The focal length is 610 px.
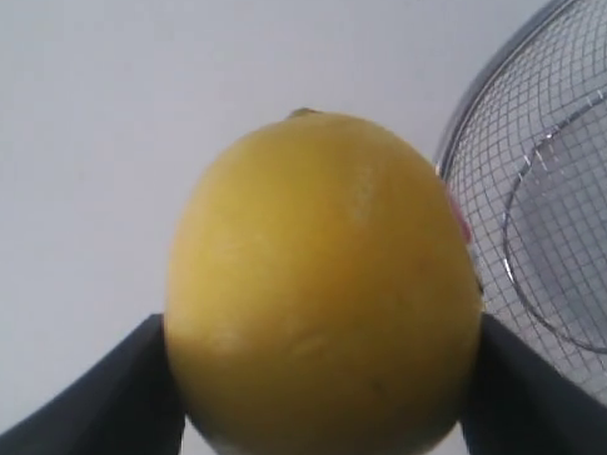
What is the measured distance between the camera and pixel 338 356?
9.1cm

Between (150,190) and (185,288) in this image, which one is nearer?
(185,288)

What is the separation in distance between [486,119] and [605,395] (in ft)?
0.44

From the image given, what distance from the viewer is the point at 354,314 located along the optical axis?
92 mm

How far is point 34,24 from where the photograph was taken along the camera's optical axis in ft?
0.93

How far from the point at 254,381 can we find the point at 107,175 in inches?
8.31

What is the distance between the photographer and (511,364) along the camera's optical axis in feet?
0.31

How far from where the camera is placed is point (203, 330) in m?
0.10

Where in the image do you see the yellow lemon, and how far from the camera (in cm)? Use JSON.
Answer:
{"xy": [326, 303], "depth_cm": 9.2}

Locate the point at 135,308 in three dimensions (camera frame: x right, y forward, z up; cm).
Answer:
(-7.4, 27.8, -3.6)

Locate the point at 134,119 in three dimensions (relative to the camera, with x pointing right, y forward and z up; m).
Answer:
(-0.078, 0.284, 0.050)

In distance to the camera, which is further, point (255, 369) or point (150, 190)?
point (150, 190)

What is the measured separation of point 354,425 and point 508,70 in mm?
166

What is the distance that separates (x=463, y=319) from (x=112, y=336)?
0.688 feet

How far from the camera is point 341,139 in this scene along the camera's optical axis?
0.11 metres

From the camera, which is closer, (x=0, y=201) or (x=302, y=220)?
(x=302, y=220)

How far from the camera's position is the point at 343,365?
3.60 inches

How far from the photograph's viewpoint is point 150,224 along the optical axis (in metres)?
0.28
